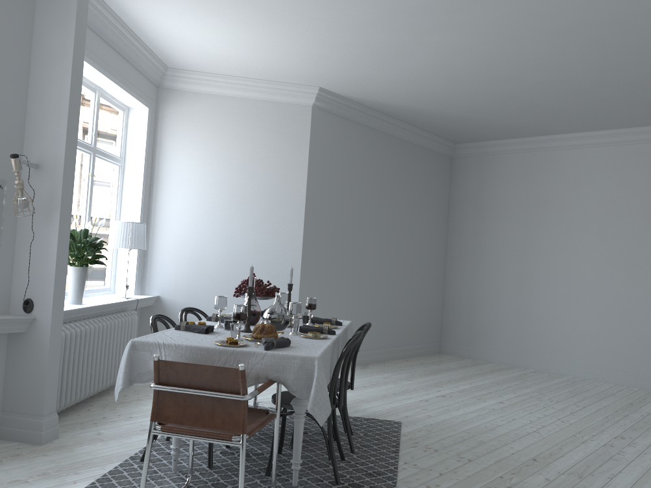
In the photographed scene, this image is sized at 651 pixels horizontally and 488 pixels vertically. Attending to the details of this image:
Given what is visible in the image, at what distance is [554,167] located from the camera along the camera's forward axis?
827cm

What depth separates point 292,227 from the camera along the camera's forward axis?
6709 mm

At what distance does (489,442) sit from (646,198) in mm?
4635

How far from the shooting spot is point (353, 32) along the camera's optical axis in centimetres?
503

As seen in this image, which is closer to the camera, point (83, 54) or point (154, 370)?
point (154, 370)

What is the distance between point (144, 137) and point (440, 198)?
477 centimetres

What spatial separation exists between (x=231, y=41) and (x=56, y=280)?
9.23 ft

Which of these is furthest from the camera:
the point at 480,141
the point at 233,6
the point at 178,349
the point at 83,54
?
the point at 480,141

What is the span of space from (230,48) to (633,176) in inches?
214

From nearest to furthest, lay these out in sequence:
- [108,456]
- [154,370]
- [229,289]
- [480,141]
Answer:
1. [154,370]
2. [108,456]
3. [229,289]
4. [480,141]

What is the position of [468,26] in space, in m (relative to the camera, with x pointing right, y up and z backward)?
(1.18, 1.79, -4.75)

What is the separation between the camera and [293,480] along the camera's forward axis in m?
3.39

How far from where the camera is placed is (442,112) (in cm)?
739

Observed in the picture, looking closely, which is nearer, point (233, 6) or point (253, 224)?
point (233, 6)

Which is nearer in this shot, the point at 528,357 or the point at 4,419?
the point at 4,419

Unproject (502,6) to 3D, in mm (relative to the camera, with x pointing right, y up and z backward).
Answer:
(1333, 1791, -4356)

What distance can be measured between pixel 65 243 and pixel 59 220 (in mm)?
171

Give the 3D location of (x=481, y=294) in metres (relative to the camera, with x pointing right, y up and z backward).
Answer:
(2.40, -0.78, -8.85)

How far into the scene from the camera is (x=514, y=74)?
19.1 feet

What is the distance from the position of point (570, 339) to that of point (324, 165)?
4206 millimetres

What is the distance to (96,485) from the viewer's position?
320 centimetres

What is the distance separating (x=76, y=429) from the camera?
4.17 meters

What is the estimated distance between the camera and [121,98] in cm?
593
